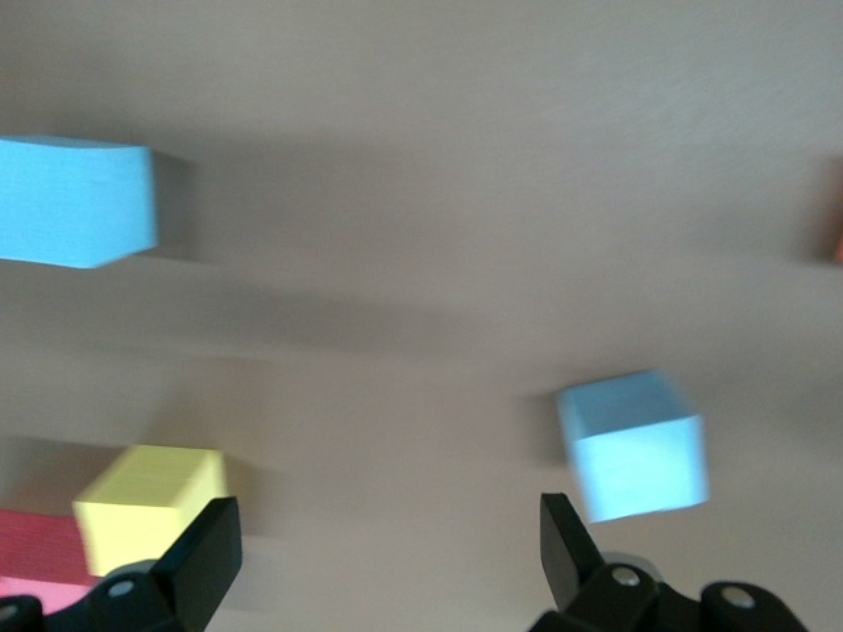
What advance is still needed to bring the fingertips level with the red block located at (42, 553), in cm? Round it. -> 18 centimetres
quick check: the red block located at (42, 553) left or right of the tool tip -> left
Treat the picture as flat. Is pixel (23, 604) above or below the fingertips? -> below
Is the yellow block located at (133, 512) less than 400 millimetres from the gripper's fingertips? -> yep
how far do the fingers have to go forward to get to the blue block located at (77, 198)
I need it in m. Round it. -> 0.10 metres
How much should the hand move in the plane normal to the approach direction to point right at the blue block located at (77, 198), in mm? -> left by 162 millimetres, then up by 109 millimetres
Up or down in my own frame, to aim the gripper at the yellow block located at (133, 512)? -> down
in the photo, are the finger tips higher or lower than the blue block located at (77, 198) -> lower
